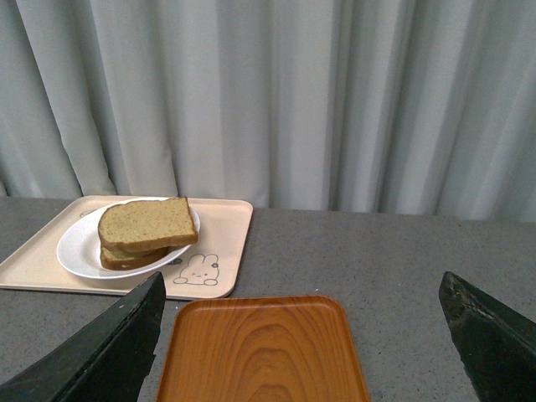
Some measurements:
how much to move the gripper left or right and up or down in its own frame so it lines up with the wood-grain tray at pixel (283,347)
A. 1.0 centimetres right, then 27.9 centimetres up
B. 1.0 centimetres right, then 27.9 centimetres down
B
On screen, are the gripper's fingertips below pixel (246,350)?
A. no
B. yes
A
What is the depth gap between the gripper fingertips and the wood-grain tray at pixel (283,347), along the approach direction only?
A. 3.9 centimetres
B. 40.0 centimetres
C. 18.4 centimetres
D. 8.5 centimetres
C
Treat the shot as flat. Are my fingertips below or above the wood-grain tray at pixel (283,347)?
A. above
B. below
A
